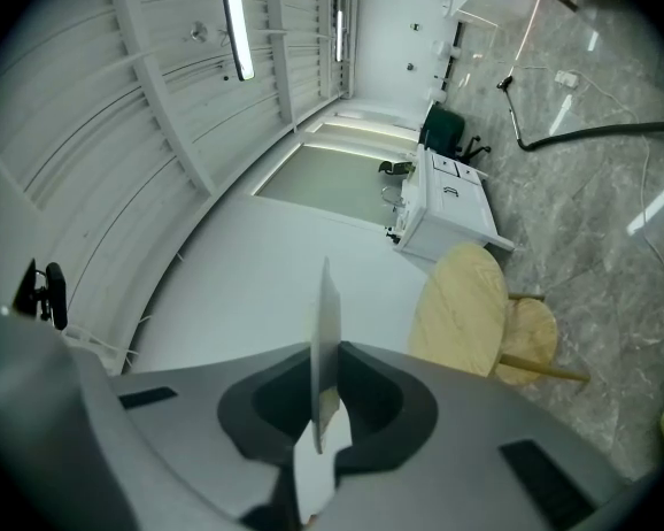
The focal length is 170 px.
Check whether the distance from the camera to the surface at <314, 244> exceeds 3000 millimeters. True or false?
false
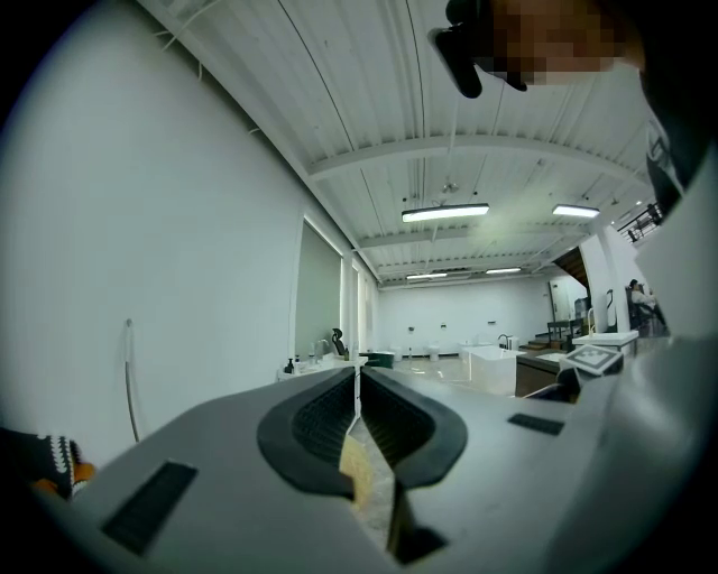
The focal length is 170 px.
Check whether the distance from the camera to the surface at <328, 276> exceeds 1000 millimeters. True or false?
true
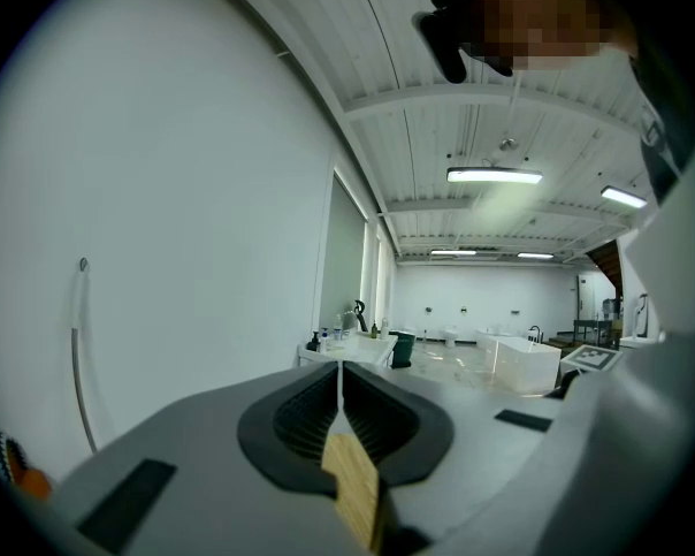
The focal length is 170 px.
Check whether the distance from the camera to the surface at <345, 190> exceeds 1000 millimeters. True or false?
true
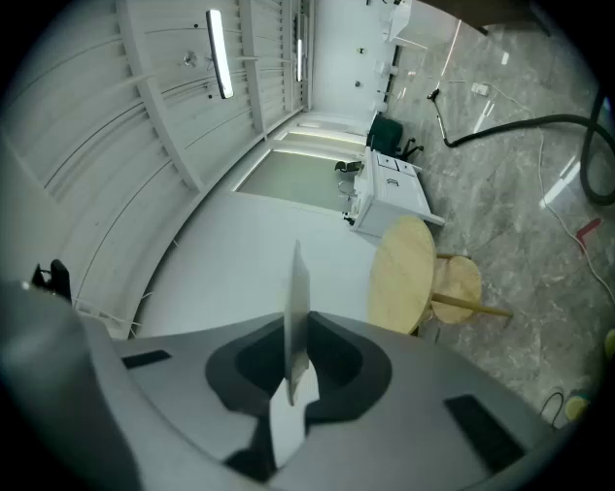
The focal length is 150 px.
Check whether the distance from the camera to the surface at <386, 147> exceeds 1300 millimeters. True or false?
true
